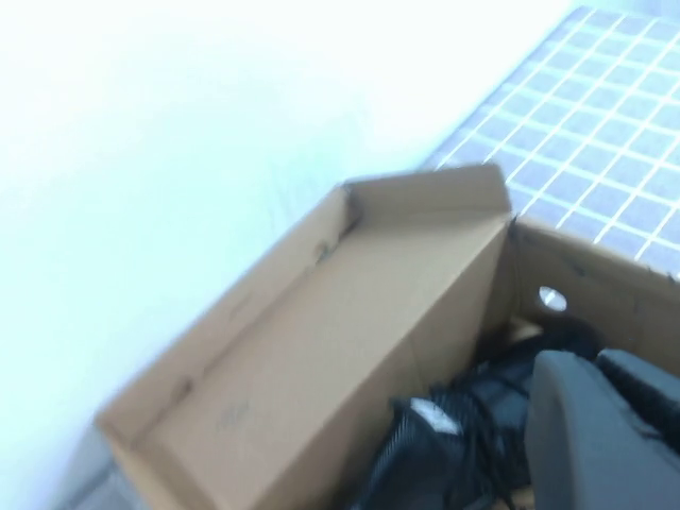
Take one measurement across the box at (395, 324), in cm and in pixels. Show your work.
Actual size: about 41.2 cm
Edges: (108, 437), (594, 246)
Size in the image = sqrt((594 - 108)^2 + (437 - 246)^2) = 522 px
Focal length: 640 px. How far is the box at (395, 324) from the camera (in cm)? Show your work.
Distance = focal length * actual size / size in the image = 640 * 41.2 / 522 = 50.5 cm
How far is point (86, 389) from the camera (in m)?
0.544
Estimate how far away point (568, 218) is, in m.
0.650
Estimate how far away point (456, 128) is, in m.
0.788
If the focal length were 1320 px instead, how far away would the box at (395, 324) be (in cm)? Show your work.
Distance = focal length * actual size / size in the image = 1320 * 41.2 / 522 = 104.2 cm
